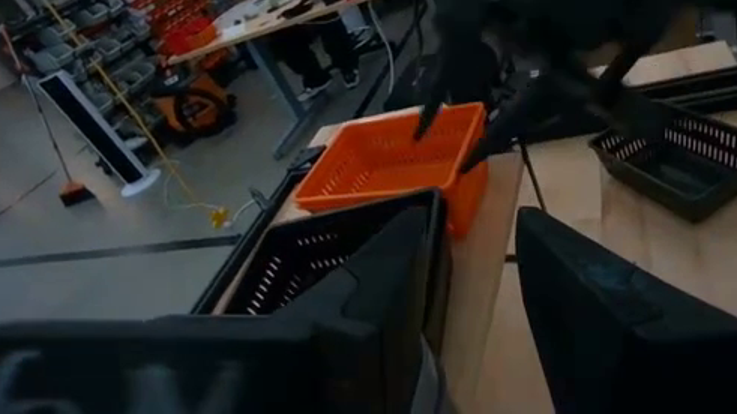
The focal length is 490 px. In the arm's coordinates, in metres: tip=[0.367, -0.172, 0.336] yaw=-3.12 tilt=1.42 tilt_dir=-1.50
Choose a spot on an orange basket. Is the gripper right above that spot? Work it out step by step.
Orange basket: at (376, 165)
Spot straight below the gripper: below the picture
Error right in the picture ≈ -0.124 m
Error up in the picture ≈ 0.333 m
Picture right, in the arm's axes = (cos(yaw), sin(yaw)) = (cos(-3.12), sin(-3.12)) = (-1.000, -0.022)
Picture up, in the arm's axes = (-sin(yaw), cos(yaw)) = (0.022, -1.000)
Move = error right × picture right + error up × picture up = -0.124 × (-1.000, -0.022) + 0.333 × (0.022, -1.000) = (0.131, -0.330) m
New position = tip + move = (0.367, -0.172) + (0.131, -0.330) = (0.498, -0.502) m
Length of the move = √(0.131² + (-0.330)²) = 0.355 m
Lined up (within 0.02 m)? 0.355 ≥ 0.02, so no
